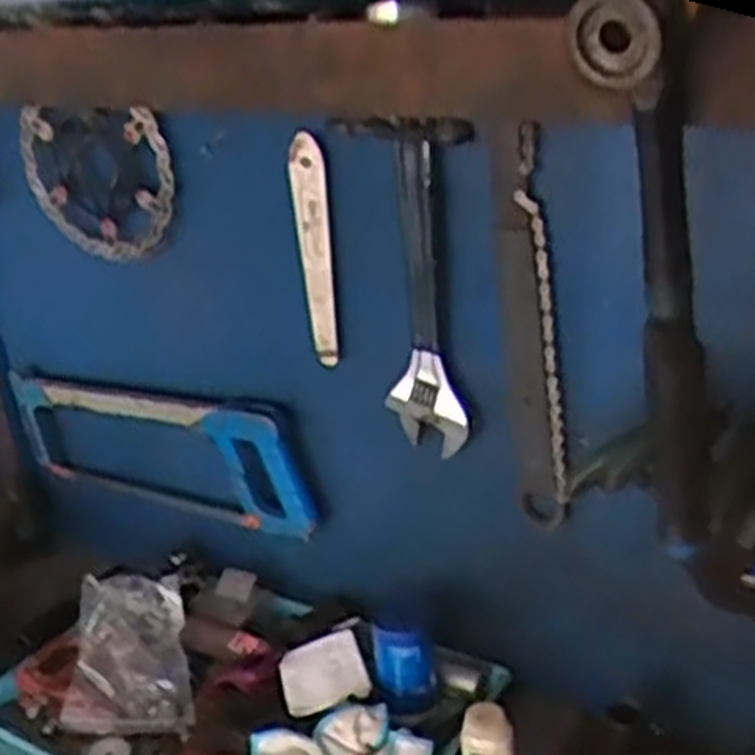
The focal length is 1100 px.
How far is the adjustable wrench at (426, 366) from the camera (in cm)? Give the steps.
Opposite edges: (401, 137), (445, 460)
True span across the view ≈ 25.7 cm
Apparent span = √((445 − 401)² + (460 − 137)²) = 326 px
Depth = focal length × true span ÷ apparent span = 1100 × 25.7 ÷ 326 = 86.7 cm
